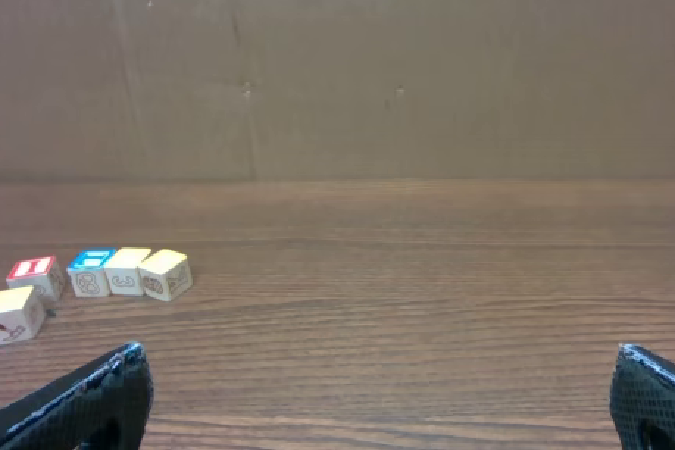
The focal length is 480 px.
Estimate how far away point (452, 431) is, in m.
0.291
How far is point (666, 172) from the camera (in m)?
0.621
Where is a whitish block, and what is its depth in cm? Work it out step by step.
Position in the image: (165, 275)
Edges: (141, 282), (189, 268)
Size in pixels = √((189 - 141)² + (282 - 268)²) = 50 px
Actual size ≈ 4.1 cm
Distance = focal length × actual size / size in pixels = 480 × 4.1 / 50 = 39.4 cm
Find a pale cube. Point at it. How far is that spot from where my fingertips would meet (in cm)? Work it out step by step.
Where the fingertips would meet: at (377, 370), depth ≈ 9.5 cm
Pale cube: at (37, 272), depth ≈ 39.9 cm
Ahead = object depth - fingertip depth = 39.9 - 9.5 = 30.4 cm
Right of the fingertips ≈ -28.7 cm
Down from the fingertips ≈ 3.1 cm
Total distance = √(ahead² + right² + down²) = √(30.4² + (-28.7)² + 3.1²) = 41.9 cm
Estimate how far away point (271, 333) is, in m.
0.374
